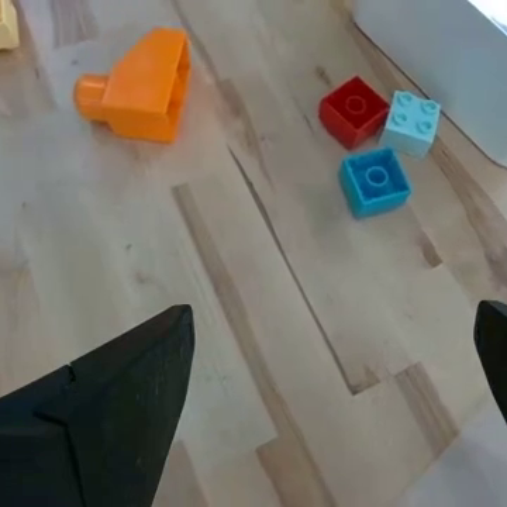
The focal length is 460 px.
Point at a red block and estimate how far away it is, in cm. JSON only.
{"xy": [352, 106], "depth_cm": 29.2}
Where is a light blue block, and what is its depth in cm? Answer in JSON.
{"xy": [411, 121], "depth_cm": 28.9}
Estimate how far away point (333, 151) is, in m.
0.299
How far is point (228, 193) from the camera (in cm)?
28.0
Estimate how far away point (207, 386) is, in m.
0.239
